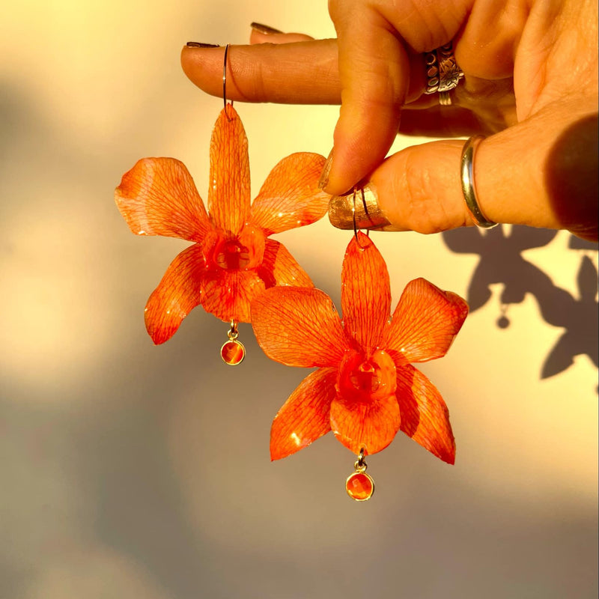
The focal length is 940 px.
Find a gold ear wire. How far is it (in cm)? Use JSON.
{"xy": [225, 81], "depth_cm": 25.7}
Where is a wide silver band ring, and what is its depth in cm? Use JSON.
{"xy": [470, 183], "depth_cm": 21.7}
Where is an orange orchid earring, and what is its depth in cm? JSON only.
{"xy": [221, 227], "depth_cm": 23.7}
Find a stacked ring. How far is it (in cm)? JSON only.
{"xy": [442, 70], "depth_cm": 25.7}
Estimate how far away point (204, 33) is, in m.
0.276
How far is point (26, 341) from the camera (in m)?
0.274
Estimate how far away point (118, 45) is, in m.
0.270
